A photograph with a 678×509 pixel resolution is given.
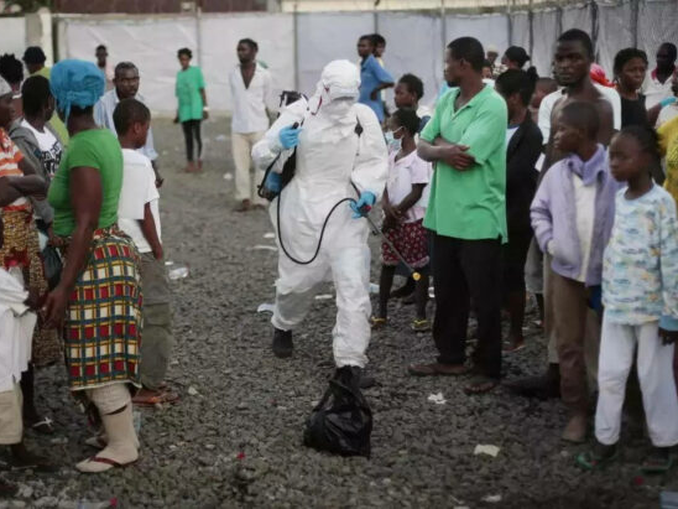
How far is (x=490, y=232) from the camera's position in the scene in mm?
6163

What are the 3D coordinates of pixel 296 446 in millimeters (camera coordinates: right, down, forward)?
(-221, 990, 5516)

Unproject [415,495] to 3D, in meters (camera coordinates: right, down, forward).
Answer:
(0.35, 1.10, 4.89)

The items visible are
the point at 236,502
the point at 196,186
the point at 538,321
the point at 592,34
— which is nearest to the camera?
the point at 236,502

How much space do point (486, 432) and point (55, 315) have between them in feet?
7.76

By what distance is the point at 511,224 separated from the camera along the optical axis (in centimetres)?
688

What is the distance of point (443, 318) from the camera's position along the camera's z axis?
6557 mm

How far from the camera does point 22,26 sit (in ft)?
80.9

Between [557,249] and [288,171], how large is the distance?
2.01 meters

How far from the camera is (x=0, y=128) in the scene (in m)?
5.32

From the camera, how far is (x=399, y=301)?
857cm

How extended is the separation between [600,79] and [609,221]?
7.47 ft

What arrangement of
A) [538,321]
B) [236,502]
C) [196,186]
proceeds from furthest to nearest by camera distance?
[196,186]
[538,321]
[236,502]

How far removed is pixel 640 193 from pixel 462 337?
1931 millimetres

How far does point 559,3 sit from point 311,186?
8.86 metres

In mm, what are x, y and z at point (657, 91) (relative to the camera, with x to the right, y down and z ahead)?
(2892, -1483, 9762)

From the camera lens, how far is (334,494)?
4.89m

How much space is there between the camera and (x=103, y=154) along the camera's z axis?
4769mm

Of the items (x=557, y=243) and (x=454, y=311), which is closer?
(x=557, y=243)

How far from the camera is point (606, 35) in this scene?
1177cm

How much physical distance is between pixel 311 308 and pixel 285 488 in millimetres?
3551

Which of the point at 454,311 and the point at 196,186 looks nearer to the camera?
the point at 454,311
